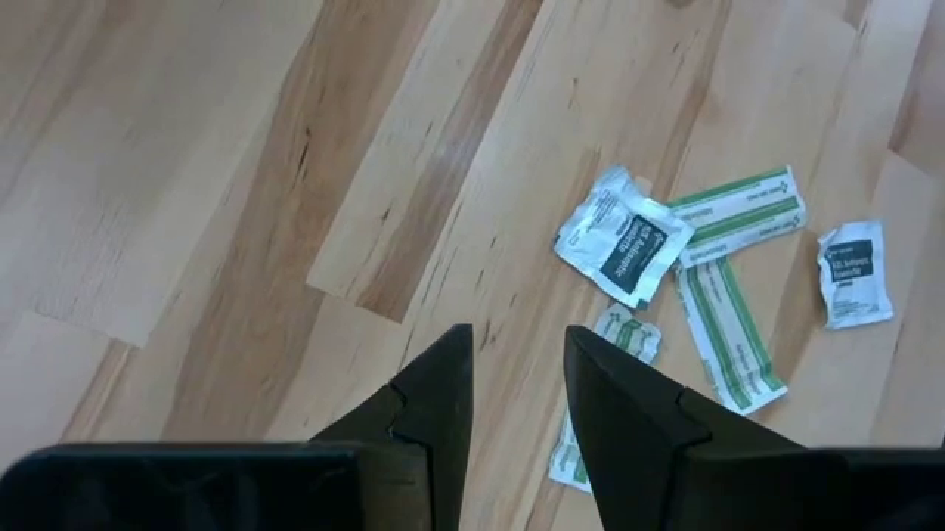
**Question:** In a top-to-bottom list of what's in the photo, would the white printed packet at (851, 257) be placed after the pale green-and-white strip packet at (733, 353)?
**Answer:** no

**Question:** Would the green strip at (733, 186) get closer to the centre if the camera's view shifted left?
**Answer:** no

